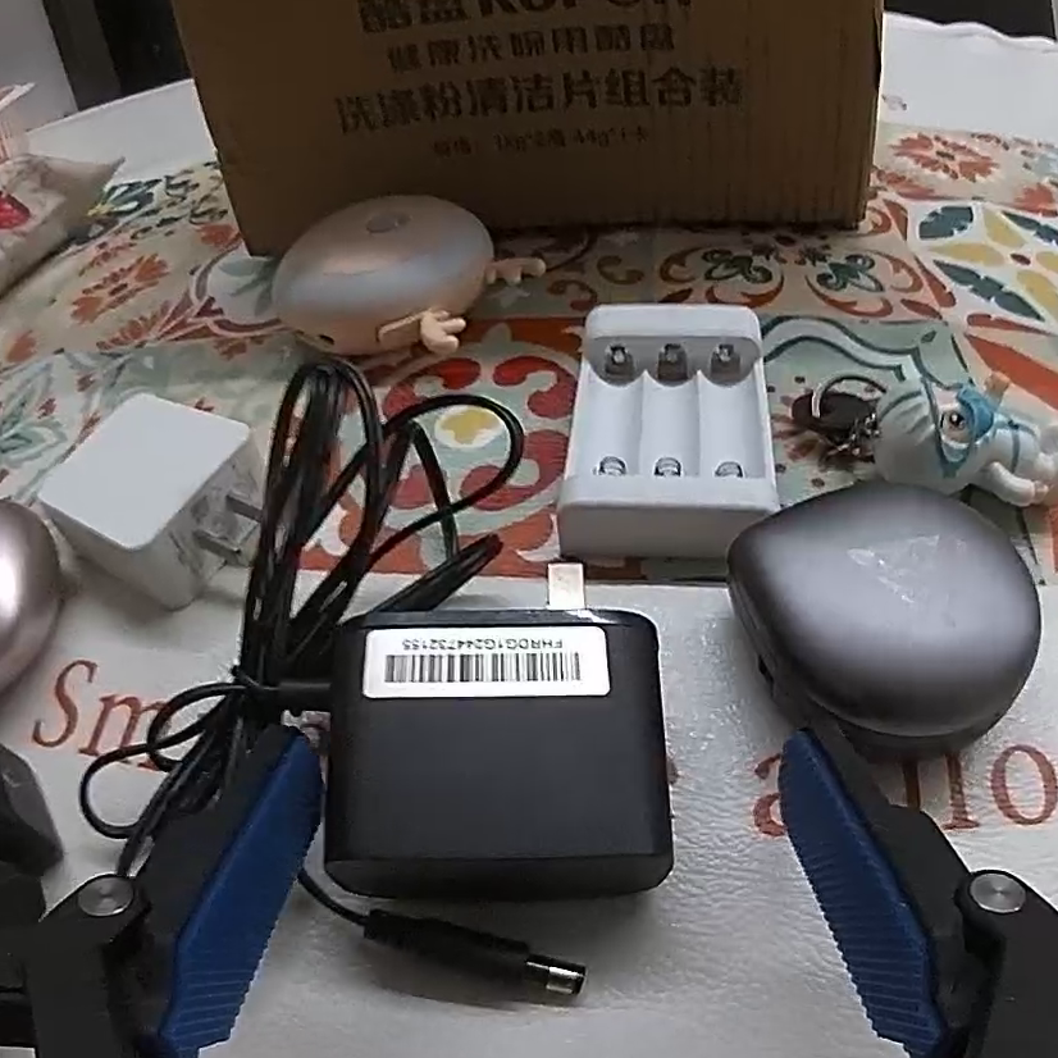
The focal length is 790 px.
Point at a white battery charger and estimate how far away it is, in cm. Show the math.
Position in the image: (671, 442)
Edge pixels: (570, 434), (771, 434)
Size in the image = 771 - 570 = 201 px
True size: about 4.7 cm
Depth = focal length * true size / size in the image = 790 * 4.7 / 201 = 18.5 cm
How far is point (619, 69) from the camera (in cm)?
22.0
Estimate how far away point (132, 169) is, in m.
0.430
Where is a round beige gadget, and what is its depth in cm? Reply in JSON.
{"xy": [383, 269], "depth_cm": 21.2}
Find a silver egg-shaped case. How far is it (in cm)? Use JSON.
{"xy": [894, 612], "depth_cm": 12.2}
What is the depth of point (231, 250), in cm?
30.0
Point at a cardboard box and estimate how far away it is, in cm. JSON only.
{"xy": [524, 71], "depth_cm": 22.3}
